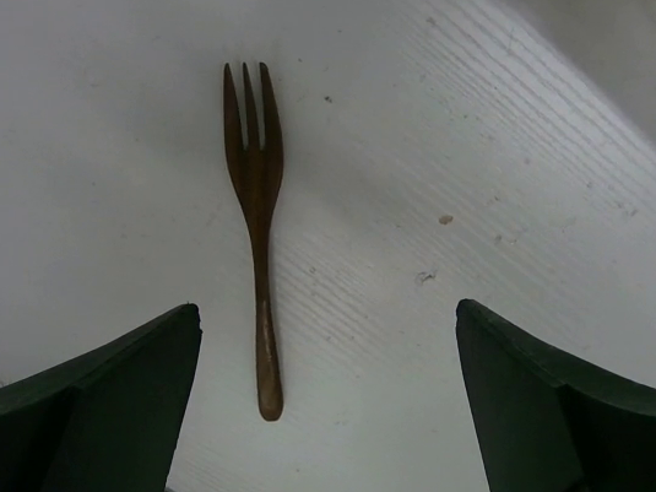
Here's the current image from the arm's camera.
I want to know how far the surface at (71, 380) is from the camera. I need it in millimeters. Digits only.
89
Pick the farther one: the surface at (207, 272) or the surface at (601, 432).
surface at (207, 272)
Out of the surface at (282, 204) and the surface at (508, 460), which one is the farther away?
surface at (282, 204)
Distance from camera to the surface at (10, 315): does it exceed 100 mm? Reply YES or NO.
YES.
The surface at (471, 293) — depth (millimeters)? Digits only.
214
